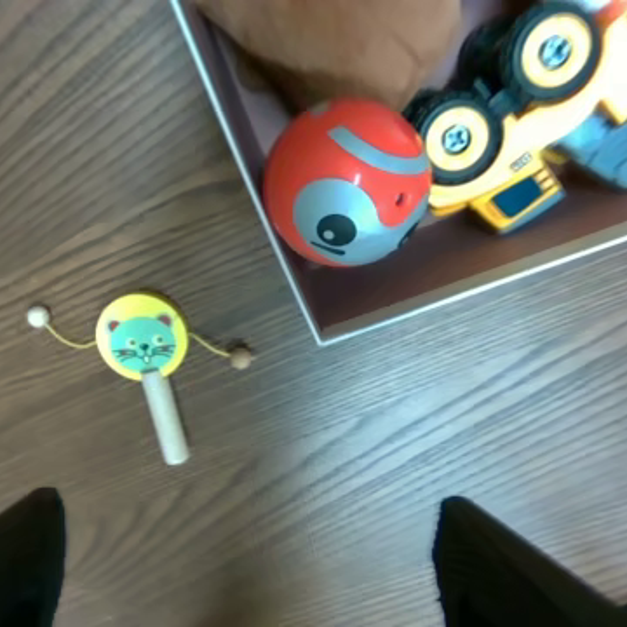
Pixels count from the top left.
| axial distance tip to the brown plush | 13.7 cm |
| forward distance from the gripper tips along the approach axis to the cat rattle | 19.8 cm |
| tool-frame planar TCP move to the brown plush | Right by 2.7 cm and up by 6.9 cm |
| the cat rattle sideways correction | Left by 5.8 cm |
